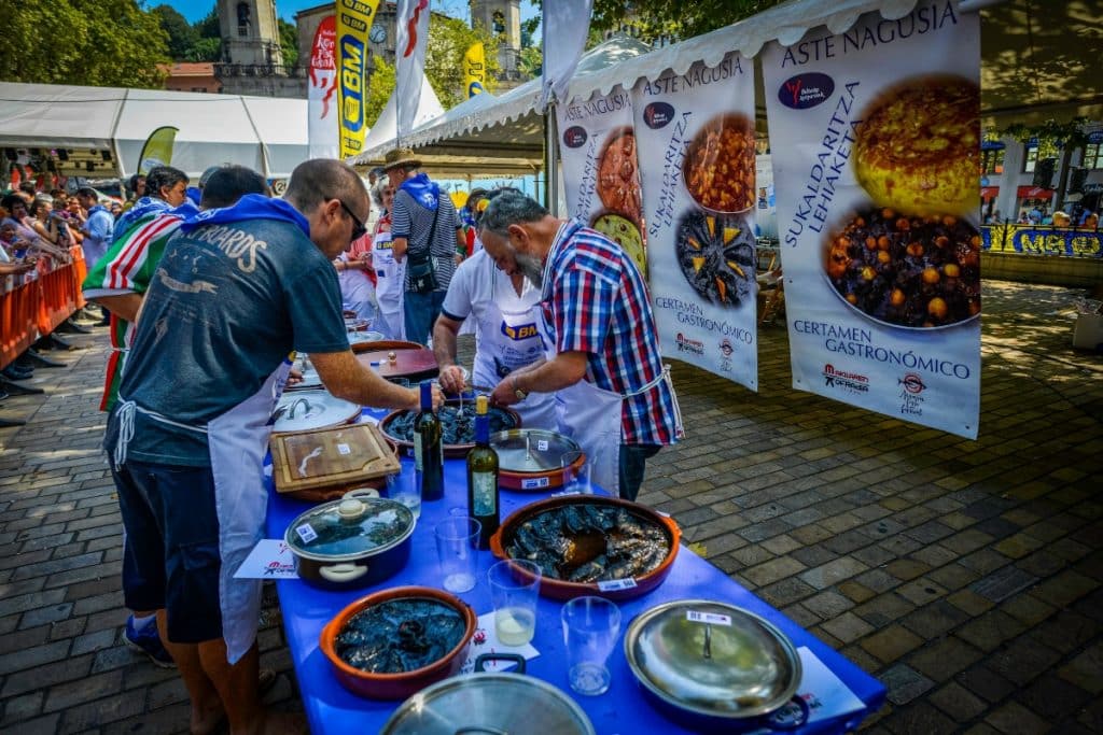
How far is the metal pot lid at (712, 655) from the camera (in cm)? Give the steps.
Opposite edges: (626, 659), (801, 661)
True size: about 35.6 cm
Size in the image = sqrt((801 - 626)^2 + (661 - 659)^2) = 175 px
Focal length: about 600 px
Distance = focal length * true size / size in the image = 600 * 35.6 / 175 = 122.1 cm
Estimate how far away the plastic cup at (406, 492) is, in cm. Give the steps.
Opposite edges: (407, 468), (416, 518)
True size: about 17.2 cm
Size in the image = sqrt((416 - 407)^2 + (518 - 468)^2) = 51 px
Distance = focal length * true size / size in the image = 600 * 17.2 / 51 = 202.4 cm
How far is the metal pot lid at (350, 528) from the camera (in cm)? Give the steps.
Opposite edges: (284, 537), (415, 519)
True size: about 36.0 cm
Size in the image = sqrt((415 - 284)^2 + (537 - 519)^2) = 132 px
Distance = focal length * true size / size in the image = 600 * 36.0 / 132 = 163.6 cm
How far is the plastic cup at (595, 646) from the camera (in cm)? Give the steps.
Opposite edges: (591, 596), (591, 696)
True size: about 21.8 cm
Size in the image = 696 - 596 = 100 px
Distance = focal length * true size / size in the image = 600 * 21.8 / 100 = 130.8 cm
